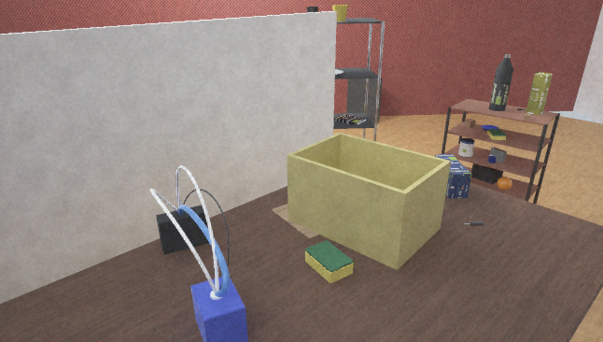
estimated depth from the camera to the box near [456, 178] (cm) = 137
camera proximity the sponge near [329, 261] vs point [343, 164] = sponge near [329, 261]
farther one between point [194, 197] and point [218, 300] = point [194, 197]
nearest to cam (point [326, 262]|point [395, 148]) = point [326, 262]
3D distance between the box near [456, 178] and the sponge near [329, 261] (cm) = 60
